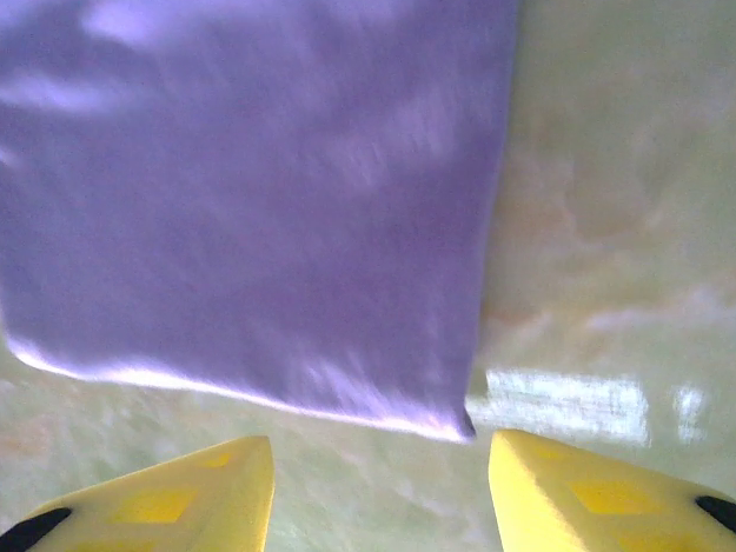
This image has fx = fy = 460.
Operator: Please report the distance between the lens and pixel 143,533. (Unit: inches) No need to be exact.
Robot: 2
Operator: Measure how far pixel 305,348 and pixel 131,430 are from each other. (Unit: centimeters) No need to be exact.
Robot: 14
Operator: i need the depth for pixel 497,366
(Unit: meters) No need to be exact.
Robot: 0.15
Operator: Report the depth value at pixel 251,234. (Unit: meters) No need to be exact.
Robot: 0.16
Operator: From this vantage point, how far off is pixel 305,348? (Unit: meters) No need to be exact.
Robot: 0.15
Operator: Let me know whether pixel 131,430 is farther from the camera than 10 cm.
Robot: Yes.
